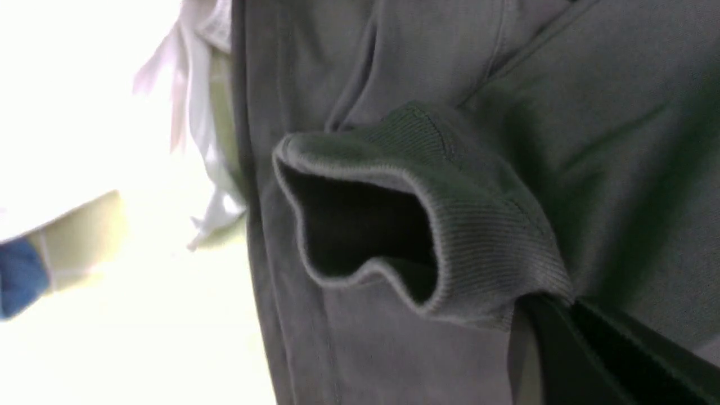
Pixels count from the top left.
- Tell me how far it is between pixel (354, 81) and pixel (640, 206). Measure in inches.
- Approx. 5.0 inches
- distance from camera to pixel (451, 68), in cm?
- Approx. 21.1 centimeters
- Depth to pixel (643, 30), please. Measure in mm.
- Approx. 203 millimeters
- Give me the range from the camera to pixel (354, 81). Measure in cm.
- Approx. 21.2 centimeters
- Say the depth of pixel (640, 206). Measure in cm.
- Approx. 20.5 centimeters
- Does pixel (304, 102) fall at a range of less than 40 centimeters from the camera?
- Yes
